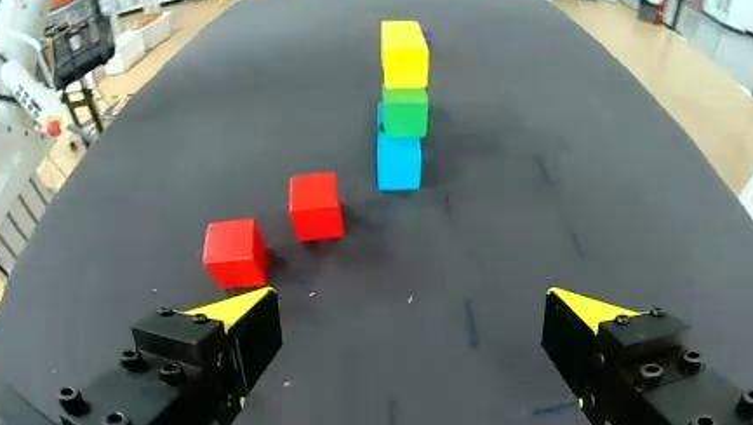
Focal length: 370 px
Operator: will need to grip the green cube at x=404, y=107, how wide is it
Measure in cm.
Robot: About 3.1cm
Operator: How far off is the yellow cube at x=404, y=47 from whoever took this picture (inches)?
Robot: About 9.5in
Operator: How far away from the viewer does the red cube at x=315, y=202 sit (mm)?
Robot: About 211mm
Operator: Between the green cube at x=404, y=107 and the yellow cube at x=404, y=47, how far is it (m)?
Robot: About 0.041m
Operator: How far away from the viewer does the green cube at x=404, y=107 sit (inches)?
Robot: About 9.7in
